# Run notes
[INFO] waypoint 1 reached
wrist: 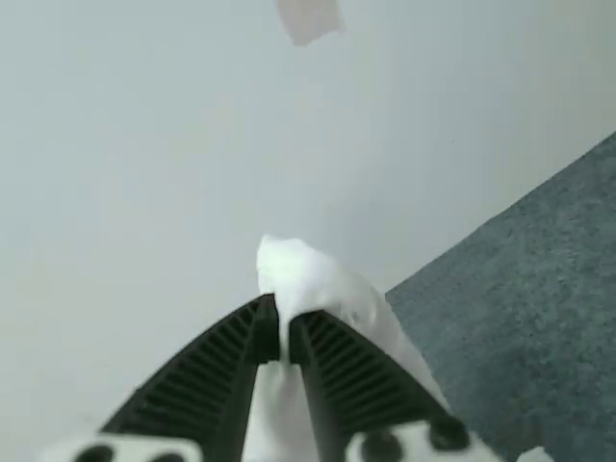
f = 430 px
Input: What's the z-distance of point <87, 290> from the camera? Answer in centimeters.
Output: 46.9 centimeters.
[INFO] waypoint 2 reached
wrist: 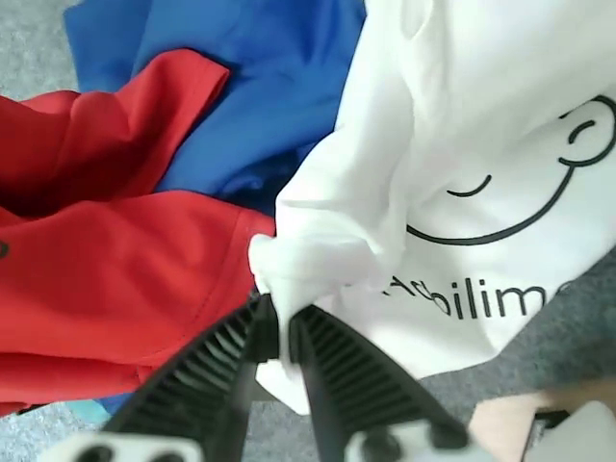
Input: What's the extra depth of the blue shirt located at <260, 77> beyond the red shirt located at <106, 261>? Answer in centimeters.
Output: 5.9 centimeters.
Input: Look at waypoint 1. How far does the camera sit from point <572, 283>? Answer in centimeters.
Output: 48.4 centimeters.
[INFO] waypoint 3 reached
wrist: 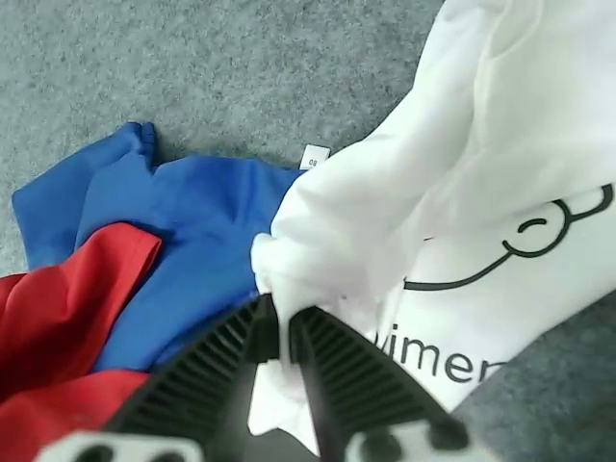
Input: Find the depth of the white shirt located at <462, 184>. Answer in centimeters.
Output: 16.5 centimeters.
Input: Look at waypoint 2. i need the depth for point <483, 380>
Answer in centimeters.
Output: 21.1 centimeters.
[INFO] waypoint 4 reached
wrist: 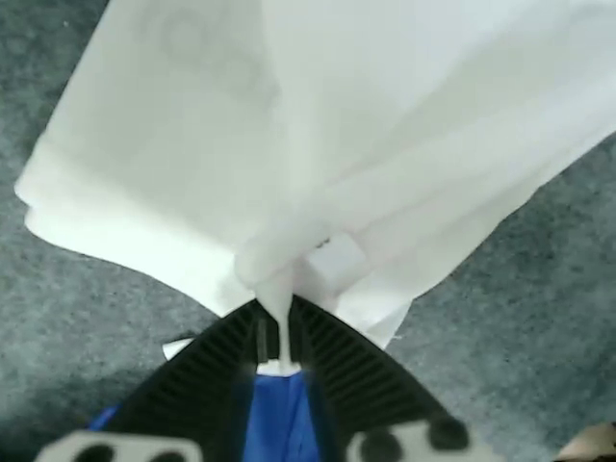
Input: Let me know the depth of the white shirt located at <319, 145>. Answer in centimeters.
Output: 13.6 centimeters.
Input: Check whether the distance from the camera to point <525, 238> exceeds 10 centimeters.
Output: Yes.
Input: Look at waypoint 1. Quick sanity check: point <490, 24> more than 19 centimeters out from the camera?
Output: Yes.
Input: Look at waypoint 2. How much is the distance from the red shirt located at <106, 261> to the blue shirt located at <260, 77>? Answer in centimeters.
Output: 12.0 centimeters.
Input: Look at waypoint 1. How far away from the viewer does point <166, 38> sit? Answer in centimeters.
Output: 42.3 centimeters.
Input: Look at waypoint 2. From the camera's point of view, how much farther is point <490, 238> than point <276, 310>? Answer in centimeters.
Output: 4.8 centimeters.
